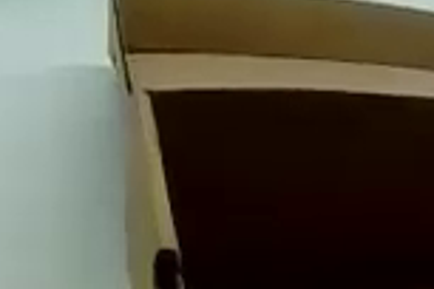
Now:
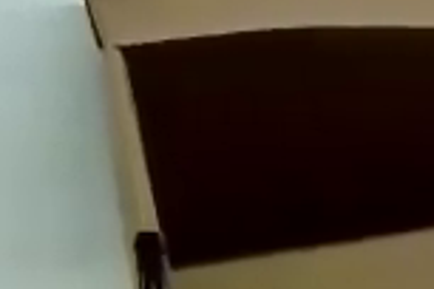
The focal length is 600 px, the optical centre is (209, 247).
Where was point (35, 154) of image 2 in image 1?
[48, 199]
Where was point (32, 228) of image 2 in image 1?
[41, 266]
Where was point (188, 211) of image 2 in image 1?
[194, 259]
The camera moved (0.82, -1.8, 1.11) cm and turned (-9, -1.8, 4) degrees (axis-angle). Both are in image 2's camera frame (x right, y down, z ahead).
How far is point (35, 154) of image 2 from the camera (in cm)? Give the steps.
Match in image 1: (48, 199)
Lens distortion: too large to triangulate
Estimated depth ≈ 25.4 cm
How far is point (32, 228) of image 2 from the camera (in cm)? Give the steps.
Match in image 1: (41, 266)
Lens distortion: too large to triangulate
Estimated depth ≈ 23.5 cm
